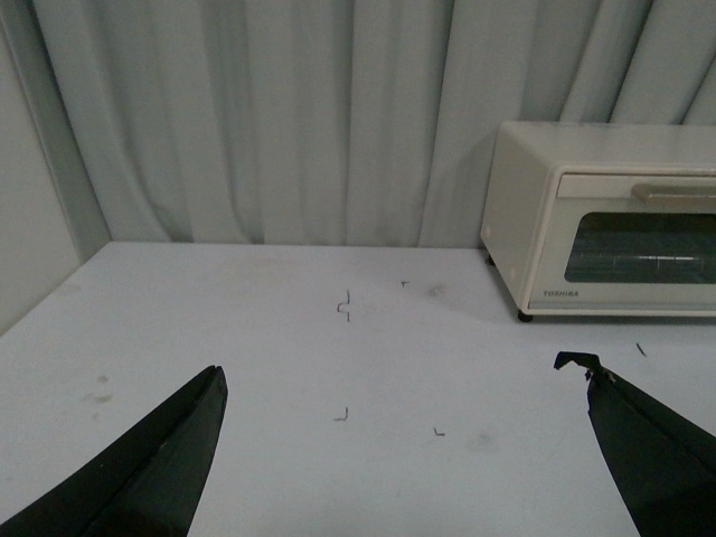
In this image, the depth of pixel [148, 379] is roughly 45.4 centimetres.
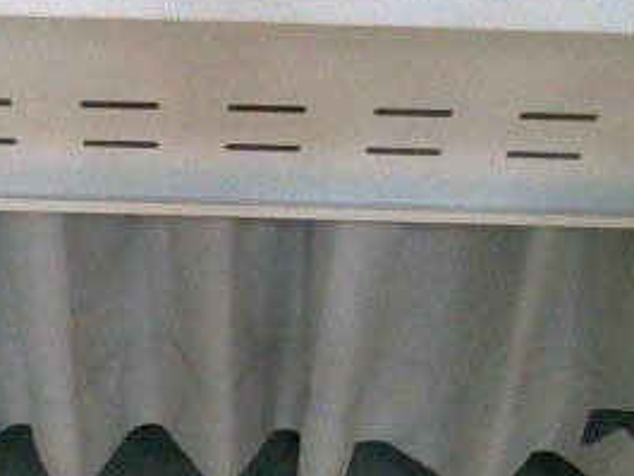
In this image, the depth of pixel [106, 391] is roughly 77.9 centimetres.
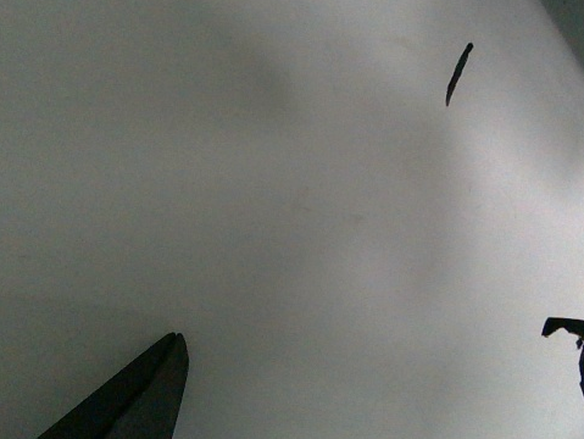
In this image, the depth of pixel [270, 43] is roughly 10.6 centimetres.
